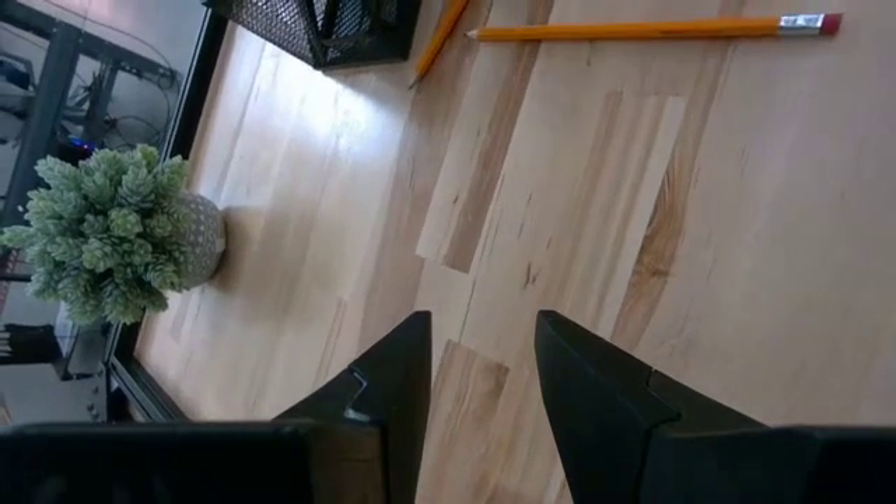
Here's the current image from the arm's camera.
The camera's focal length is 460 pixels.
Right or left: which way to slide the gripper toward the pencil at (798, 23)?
right
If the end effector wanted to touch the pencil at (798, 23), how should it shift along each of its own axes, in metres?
right: 0.130, up: 0.082 and forward: 0.106
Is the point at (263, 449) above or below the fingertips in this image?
below
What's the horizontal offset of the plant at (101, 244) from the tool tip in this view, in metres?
left: 0.266
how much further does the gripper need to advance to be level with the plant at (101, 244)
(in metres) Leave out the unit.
0.213
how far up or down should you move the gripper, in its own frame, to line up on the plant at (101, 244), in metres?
down: 0.048
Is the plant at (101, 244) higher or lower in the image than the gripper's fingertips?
higher
